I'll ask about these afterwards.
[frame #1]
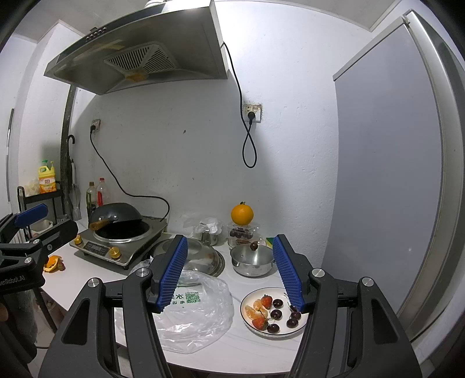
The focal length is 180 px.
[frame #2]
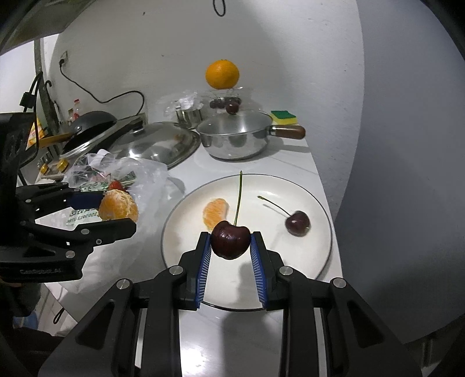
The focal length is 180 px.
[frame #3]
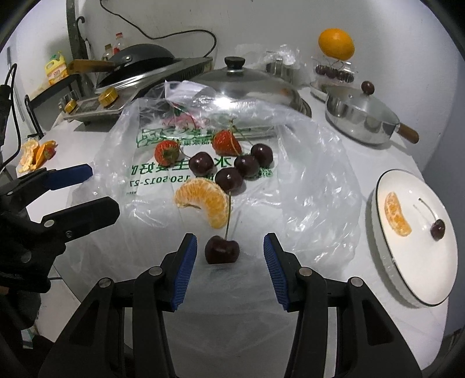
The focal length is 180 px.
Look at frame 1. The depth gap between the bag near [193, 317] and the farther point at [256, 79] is 419 mm.
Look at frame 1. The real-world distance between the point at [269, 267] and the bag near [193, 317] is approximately 309 mm.
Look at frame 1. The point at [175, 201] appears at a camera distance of 906 mm.
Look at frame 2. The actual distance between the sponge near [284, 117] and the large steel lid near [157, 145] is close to 379 mm.
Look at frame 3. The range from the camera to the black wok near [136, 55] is 359 mm.
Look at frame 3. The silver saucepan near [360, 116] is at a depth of 216 mm.
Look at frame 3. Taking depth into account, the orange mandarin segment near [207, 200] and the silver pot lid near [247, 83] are 226 mm apart.
